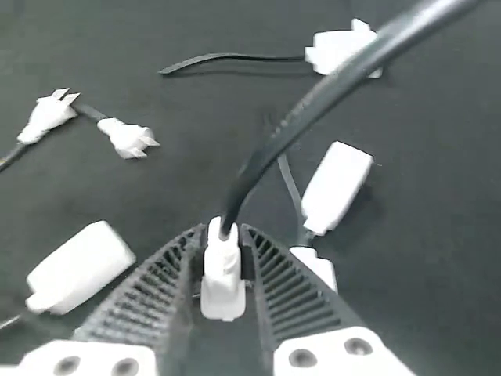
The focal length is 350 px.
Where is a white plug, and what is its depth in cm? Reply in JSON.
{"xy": [221, 284], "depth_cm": 11.7}
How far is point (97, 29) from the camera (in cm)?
34.7
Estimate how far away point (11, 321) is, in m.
0.204
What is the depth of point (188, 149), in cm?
26.2
